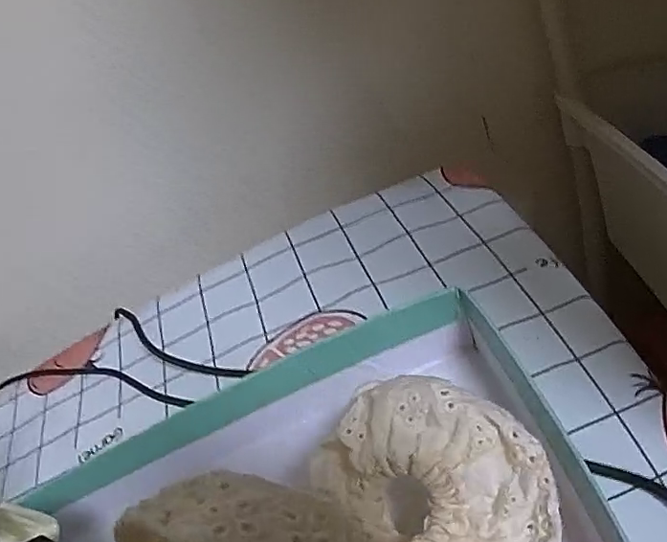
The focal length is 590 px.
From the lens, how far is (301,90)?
1.103 ft

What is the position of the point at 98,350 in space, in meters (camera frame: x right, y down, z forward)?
(-0.144, 0.044, 0.339)

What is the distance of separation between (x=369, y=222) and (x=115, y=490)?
0.20 m

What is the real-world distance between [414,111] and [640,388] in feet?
0.74

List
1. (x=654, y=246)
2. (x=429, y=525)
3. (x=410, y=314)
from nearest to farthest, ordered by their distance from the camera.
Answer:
(x=429, y=525)
(x=410, y=314)
(x=654, y=246)

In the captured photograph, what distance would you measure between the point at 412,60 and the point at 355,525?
288 millimetres

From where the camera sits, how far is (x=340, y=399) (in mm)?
225

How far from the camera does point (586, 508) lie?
0.15 m

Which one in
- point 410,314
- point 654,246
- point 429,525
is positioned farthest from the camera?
point 654,246

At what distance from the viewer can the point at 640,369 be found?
0.652 feet

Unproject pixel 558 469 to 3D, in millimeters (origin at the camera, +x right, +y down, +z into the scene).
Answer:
(69, 56, 161)

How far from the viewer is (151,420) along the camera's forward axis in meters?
0.27

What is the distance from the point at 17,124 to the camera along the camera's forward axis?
301 mm

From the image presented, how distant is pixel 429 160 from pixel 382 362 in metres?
0.19

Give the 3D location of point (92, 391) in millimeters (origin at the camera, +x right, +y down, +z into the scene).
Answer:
(-138, 64, 312)

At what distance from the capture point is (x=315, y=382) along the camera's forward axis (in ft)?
0.75

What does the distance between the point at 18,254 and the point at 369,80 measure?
24.0 cm

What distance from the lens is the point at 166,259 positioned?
37.3cm

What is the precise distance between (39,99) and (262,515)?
0.28 metres

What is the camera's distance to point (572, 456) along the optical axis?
5.93 inches

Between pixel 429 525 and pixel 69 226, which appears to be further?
pixel 69 226

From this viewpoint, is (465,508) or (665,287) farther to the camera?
(665,287)
